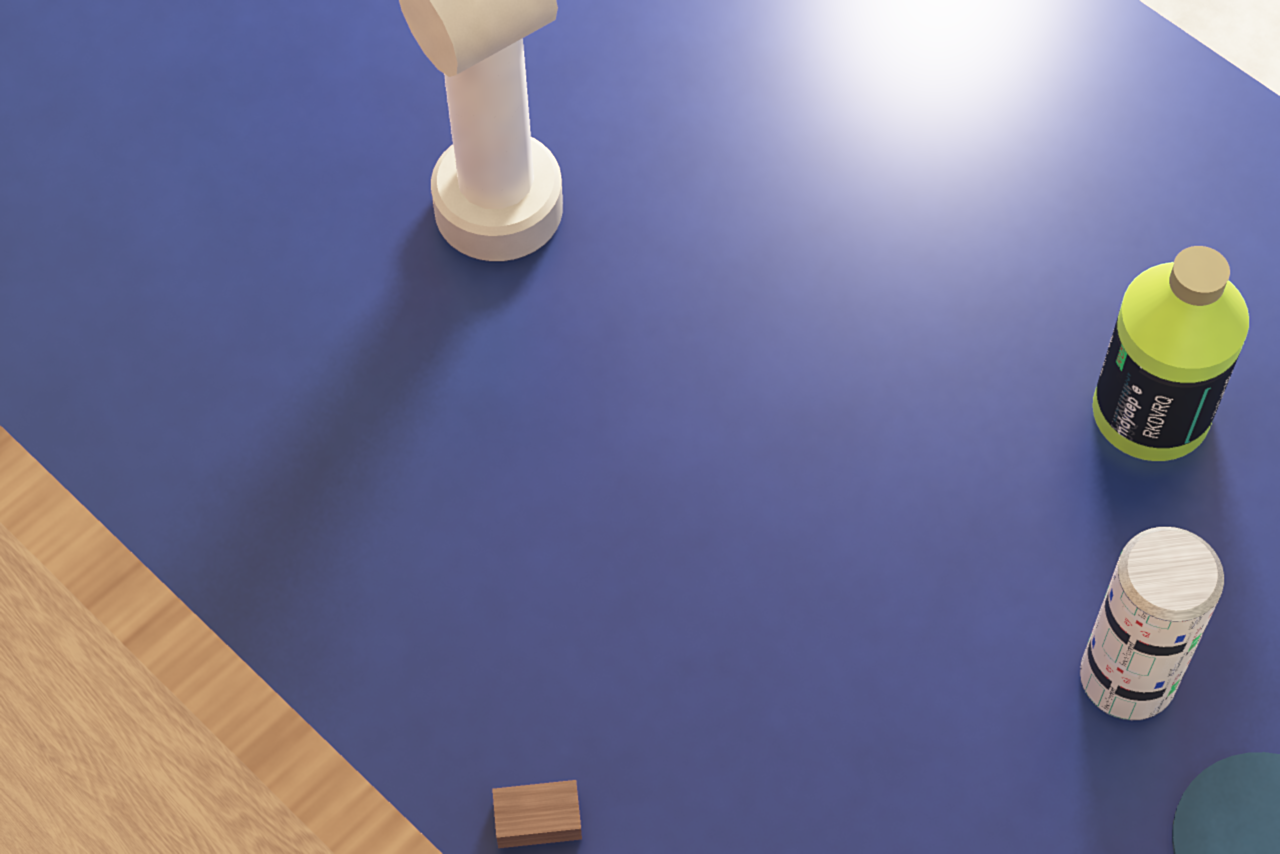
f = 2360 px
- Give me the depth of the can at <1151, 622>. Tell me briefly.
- Close to 1.18 m.
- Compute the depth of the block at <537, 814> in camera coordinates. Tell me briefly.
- It's roughly 1.25 m from the lens.
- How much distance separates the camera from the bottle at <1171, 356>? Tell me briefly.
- Approximately 1.28 m.
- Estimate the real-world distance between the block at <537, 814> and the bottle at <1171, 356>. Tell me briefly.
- Best guess: 0.42 m.
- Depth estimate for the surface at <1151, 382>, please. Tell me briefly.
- It's about 1.30 m away.
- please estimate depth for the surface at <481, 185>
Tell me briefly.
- Somewhere near 1.40 m.
